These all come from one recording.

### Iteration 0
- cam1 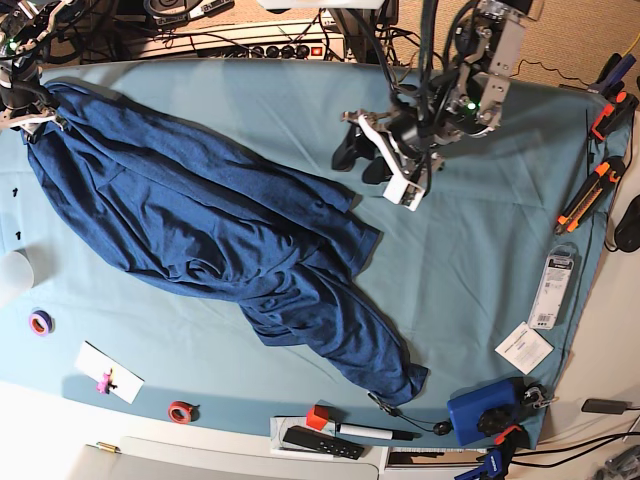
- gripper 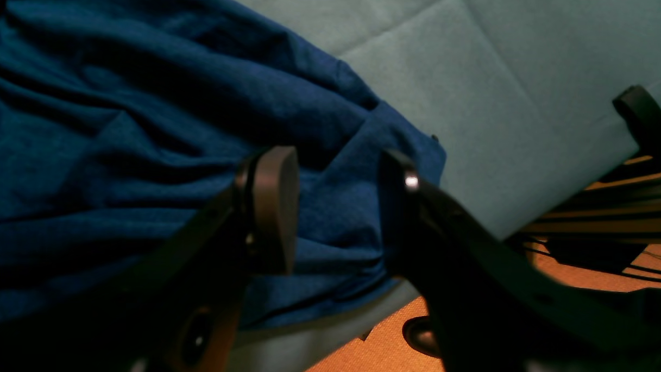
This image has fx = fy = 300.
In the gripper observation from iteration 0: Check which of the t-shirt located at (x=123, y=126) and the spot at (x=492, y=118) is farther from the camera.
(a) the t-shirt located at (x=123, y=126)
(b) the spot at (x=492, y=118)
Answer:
(b)

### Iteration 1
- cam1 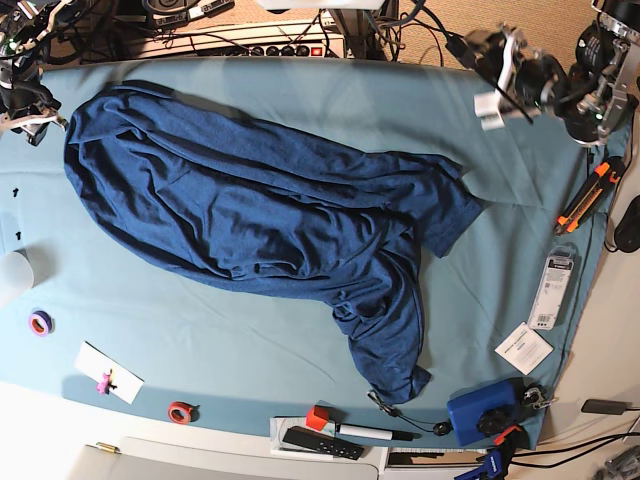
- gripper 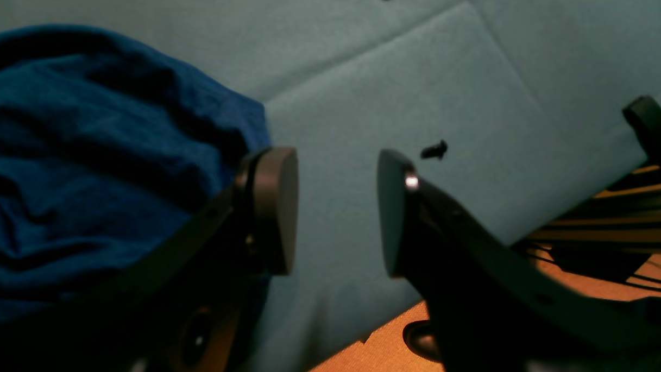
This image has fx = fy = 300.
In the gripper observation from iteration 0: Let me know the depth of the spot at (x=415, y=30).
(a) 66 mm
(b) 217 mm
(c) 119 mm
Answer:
(b)
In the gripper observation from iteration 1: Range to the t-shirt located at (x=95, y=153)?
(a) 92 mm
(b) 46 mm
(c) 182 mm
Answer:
(c)
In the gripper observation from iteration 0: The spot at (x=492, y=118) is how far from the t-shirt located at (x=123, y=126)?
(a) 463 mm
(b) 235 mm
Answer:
(b)
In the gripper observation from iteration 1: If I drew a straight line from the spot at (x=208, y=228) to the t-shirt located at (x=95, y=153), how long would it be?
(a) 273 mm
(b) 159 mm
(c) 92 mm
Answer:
(b)
